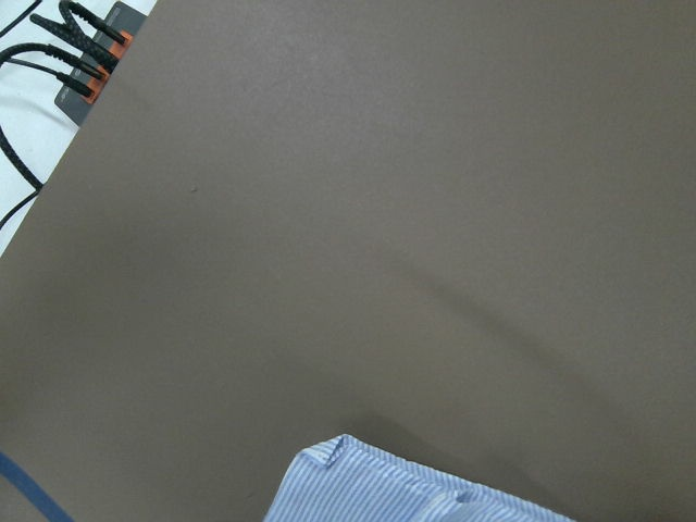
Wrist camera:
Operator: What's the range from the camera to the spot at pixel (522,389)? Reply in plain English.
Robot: In camera coordinates, the spot at pixel (522,389) has a depth of 22.4 centimetres.
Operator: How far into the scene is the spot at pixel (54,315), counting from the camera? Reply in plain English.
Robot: Relative to the camera, the spot at pixel (54,315) sits at a depth of 27.4 centimetres.
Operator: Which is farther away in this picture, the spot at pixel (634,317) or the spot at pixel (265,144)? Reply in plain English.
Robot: Depth comparison of the spot at pixel (634,317) and the spot at pixel (265,144): the farther is the spot at pixel (265,144).
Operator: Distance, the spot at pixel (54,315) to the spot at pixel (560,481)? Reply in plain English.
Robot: The real-world distance between the spot at pixel (54,315) and the spot at pixel (560,481) is approximately 26.7 centimetres.
